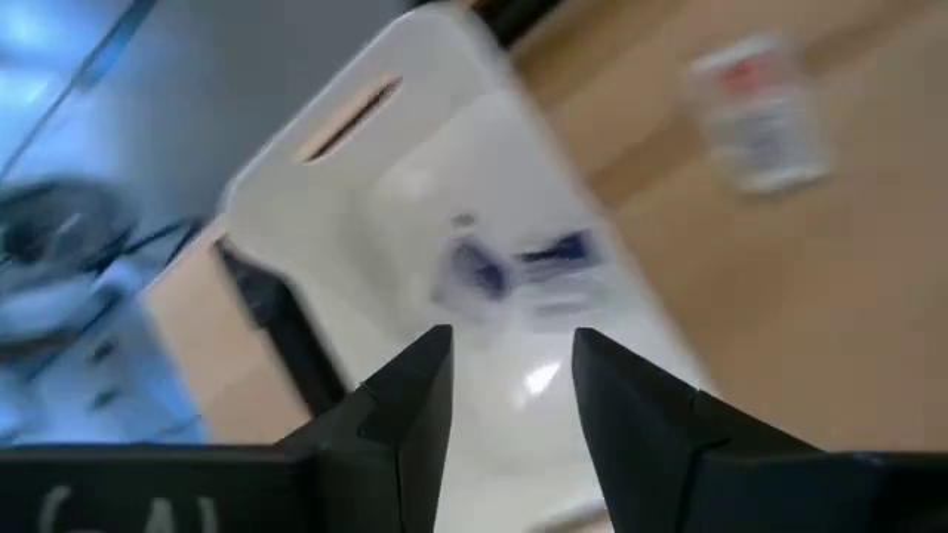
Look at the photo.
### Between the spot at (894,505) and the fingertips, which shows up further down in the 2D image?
the spot at (894,505)

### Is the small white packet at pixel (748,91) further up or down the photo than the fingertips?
up

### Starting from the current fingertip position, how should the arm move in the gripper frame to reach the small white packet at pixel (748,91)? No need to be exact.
right: 10 cm; up: 6 cm; forward: 11 cm

